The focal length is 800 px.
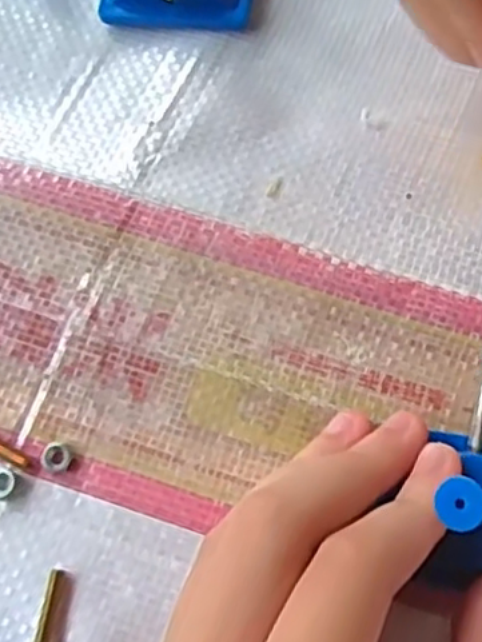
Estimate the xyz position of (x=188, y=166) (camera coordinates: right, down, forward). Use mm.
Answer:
(-14, -43, 220)

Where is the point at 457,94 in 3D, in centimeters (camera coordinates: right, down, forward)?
(6.1, -6.4, 21.8)

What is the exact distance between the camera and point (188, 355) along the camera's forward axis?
0.683 ft

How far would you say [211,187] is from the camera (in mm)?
218

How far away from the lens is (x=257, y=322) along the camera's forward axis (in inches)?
8.26

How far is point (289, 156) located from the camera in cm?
21.9

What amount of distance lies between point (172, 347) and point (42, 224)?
49mm

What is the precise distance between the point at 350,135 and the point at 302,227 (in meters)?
0.031

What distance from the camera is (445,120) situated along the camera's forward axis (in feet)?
0.713

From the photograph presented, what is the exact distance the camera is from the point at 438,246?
0.208 metres

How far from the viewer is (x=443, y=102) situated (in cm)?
21.9

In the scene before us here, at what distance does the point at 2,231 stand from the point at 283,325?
0.080 meters

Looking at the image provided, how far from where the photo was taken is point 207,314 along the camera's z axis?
21.1 cm

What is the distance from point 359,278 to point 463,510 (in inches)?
2.81

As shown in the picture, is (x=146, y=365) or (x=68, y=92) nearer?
(x=146, y=365)

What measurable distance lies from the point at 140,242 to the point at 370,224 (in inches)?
2.42

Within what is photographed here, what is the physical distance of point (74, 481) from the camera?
0.206 meters

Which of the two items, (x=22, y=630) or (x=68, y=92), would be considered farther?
(x=68, y=92)

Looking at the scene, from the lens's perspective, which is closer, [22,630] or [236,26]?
[22,630]

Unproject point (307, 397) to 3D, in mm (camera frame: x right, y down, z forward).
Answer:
(17, 19, 204)

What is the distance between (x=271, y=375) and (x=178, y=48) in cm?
9.9
